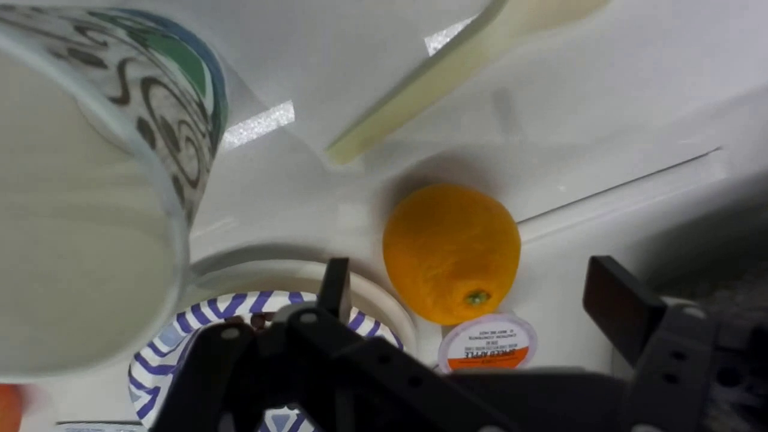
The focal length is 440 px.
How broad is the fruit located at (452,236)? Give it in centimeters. 6 cm
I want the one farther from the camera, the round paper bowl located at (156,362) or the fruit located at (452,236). the round paper bowl
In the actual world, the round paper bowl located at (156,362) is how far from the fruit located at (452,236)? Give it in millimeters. 159 mm
